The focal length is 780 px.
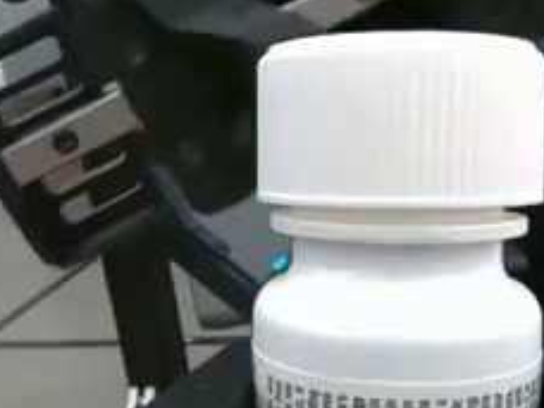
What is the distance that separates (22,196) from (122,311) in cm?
34.6

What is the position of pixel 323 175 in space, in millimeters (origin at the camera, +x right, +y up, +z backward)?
(5, 3, -79)

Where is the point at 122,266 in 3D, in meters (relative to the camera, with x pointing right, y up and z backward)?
(-0.097, -0.041, -0.517)

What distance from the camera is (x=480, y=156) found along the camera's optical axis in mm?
77

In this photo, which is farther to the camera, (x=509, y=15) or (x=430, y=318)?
(x=509, y=15)

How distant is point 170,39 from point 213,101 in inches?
0.68

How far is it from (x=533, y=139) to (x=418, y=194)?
0.017 m

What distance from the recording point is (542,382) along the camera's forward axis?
0.089 m

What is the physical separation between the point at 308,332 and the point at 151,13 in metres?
0.101

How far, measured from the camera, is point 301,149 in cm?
8.1

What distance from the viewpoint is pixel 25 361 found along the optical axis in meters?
2.966

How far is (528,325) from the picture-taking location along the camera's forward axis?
0.083 m

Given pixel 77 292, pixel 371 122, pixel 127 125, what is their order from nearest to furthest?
1. pixel 371 122
2. pixel 127 125
3. pixel 77 292

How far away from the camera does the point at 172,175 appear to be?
18.0cm

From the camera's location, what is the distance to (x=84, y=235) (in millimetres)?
201

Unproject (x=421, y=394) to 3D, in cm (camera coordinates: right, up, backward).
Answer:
(1.5, -1.9, -7.7)

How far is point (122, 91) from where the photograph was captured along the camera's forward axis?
0.605 feet

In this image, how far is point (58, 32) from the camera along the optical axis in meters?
0.187

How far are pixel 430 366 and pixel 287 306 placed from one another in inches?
0.66

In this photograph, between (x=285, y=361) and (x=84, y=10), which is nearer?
(x=285, y=361)

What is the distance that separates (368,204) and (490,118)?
0.050 feet

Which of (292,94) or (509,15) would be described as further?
(509,15)

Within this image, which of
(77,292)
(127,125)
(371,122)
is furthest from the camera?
(77,292)
